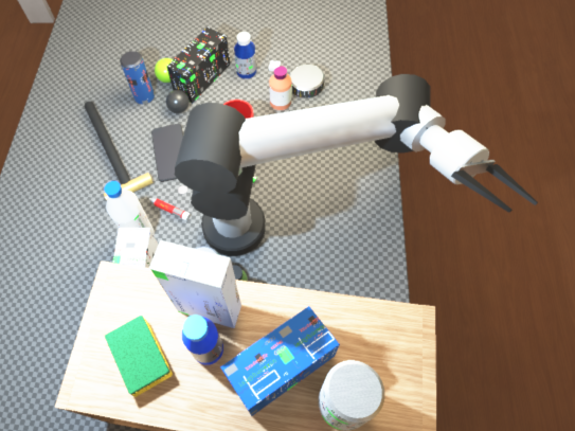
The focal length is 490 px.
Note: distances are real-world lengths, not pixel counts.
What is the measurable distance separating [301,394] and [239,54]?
32.31 inches

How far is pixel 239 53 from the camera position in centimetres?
117.5

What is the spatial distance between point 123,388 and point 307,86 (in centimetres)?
80.9

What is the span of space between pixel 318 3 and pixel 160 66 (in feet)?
1.586

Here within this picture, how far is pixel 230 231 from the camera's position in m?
0.971

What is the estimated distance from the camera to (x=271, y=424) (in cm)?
65.0

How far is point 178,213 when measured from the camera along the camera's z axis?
1.045 m

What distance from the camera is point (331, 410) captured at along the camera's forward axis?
0.554 meters

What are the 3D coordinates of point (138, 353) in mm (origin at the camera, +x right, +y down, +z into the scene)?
(-208, 192, 661)

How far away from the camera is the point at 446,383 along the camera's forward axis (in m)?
1.753

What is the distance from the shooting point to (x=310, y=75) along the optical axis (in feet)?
3.945

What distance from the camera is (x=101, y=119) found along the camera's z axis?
116.8 cm

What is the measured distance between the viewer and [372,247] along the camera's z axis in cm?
103.0

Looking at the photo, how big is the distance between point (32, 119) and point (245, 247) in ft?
2.224

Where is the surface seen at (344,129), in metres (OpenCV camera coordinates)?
(0.097, -0.150, 0.876)

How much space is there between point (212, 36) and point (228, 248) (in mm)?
545

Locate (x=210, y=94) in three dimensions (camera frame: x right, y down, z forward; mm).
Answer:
(-196, -305, 1222)
